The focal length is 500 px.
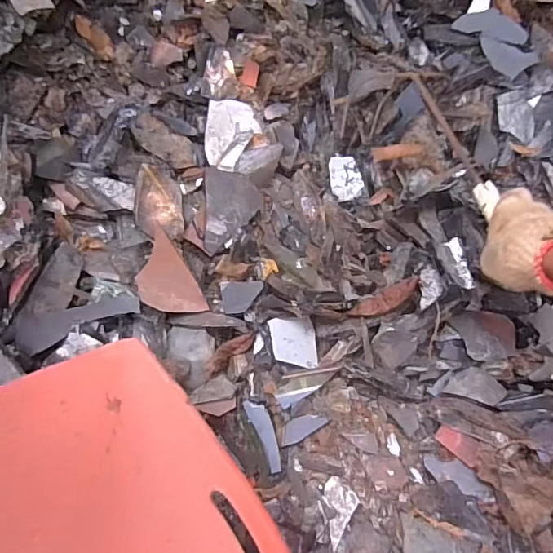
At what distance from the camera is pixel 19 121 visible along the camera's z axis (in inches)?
23.04

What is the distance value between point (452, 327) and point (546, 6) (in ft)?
1.554

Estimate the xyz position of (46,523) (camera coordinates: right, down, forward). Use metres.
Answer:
(-0.204, 0.219, 0.442)

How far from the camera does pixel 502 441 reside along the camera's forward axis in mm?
542

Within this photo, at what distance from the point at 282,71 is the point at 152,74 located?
17.4 centimetres

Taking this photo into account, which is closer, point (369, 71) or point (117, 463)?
point (117, 463)

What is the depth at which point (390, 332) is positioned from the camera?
60.0cm

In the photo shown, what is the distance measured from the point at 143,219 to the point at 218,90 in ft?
0.627

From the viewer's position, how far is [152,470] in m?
0.460

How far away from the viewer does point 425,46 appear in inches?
28.64

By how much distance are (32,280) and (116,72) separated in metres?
0.275

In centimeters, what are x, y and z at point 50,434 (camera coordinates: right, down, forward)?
(-19.9, 13.9, 43.9)

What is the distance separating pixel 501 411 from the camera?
573mm

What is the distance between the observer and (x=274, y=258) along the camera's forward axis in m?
0.619

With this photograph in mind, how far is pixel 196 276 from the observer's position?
62.5cm

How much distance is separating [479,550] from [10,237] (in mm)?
604

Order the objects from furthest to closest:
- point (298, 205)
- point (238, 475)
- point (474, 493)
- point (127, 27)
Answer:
point (298, 205) → point (127, 27) → point (474, 493) → point (238, 475)

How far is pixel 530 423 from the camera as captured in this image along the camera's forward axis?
55.7cm

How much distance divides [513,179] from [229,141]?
0.417 metres

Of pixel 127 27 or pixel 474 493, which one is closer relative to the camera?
pixel 474 493

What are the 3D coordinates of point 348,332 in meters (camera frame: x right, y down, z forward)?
(0.087, 0.067, 0.597)

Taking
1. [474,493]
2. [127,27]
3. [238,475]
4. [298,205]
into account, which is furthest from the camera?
[298,205]
